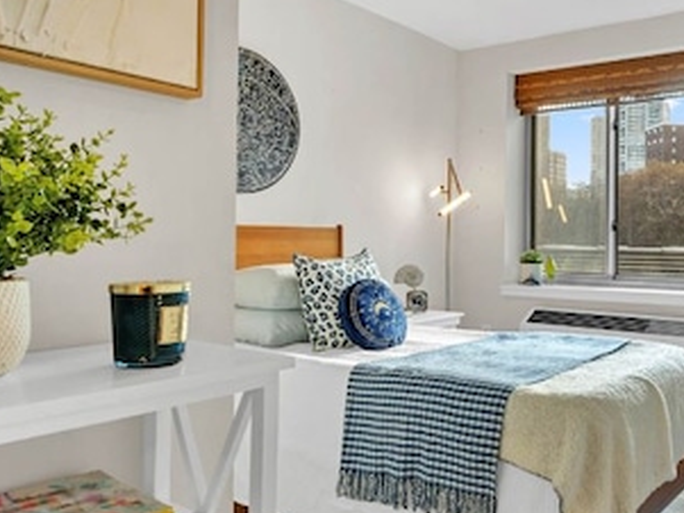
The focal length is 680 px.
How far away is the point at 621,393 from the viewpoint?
189 centimetres

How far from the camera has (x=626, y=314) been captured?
4055 millimetres

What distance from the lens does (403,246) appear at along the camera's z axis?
14.9ft

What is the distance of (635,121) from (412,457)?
10.6 ft

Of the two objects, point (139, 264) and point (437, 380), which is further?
point (437, 380)

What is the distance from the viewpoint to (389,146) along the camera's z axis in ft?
14.6

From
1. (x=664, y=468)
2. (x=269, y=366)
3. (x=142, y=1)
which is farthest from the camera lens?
(x=664, y=468)

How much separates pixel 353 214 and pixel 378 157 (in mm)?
436

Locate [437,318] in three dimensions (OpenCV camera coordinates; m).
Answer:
(0.57, 0.36, 3.88)

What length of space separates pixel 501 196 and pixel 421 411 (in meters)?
2.93

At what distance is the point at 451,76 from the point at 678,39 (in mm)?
1654

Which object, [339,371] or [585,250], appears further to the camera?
[585,250]

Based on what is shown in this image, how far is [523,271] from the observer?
468cm

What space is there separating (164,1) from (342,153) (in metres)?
2.79

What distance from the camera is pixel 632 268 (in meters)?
4.30

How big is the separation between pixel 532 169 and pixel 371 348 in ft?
8.72

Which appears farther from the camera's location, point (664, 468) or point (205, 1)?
point (664, 468)

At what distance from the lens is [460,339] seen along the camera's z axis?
116 inches

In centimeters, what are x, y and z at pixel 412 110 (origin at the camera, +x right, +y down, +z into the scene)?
(50, -100, 459)

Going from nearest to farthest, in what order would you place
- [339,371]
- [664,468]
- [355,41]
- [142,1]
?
[142,1]
[664,468]
[339,371]
[355,41]

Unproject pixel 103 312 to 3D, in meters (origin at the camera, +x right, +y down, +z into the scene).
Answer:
(-0.41, 0.10, 1.34)

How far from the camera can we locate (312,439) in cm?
243

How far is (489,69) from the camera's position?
4.79 m
